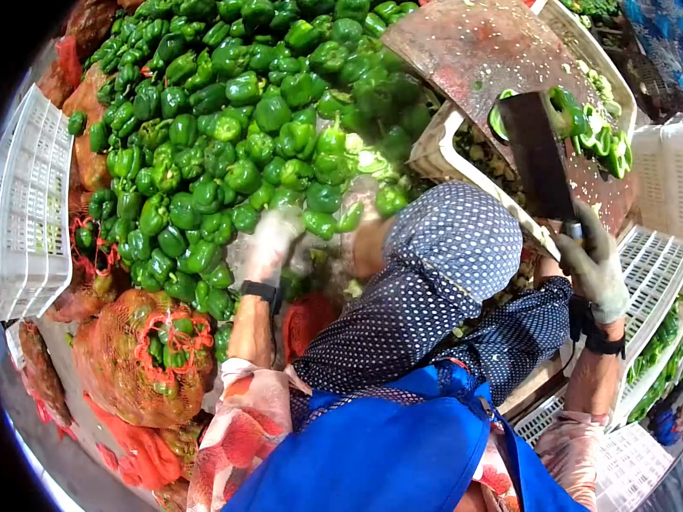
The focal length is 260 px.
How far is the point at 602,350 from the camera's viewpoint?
0.174 metres

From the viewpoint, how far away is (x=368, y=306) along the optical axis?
291 millimetres

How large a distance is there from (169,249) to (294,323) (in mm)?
373

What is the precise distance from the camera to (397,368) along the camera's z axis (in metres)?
0.282

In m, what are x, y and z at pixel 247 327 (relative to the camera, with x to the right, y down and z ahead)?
(-0.141, 0.103, 0.359)

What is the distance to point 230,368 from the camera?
1.066ft

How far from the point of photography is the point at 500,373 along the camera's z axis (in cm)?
37.7

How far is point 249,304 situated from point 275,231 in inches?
4.92

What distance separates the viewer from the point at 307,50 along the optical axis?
0.487m

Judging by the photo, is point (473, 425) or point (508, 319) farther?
point (508, 319)

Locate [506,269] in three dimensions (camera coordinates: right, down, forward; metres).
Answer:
(0.146, 0.011, 0.201)

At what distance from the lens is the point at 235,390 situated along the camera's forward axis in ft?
0.941

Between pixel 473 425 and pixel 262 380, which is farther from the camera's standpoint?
pixel 262 380

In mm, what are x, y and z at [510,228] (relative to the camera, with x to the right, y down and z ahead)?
(148, -26, 197)

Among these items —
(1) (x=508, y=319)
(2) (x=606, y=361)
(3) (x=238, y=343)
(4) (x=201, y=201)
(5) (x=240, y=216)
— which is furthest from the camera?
(5) (x=240, y=216)

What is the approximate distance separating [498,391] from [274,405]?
0.392 m

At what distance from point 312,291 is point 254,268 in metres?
0.270

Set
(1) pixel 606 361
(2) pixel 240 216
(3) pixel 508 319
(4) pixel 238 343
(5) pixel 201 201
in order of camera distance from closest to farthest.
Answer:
(1) pixel 606 361 → (4) pixel 238 343 → (3) pixel 508 319 → (5) pixel 201 201 → (2) pixel 240 216

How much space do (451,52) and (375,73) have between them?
10.31 inches

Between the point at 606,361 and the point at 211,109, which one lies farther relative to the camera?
the point at 211,109

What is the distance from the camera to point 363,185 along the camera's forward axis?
569 millimetres

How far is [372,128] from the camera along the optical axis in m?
0.525

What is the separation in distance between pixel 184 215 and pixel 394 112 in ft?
1.662
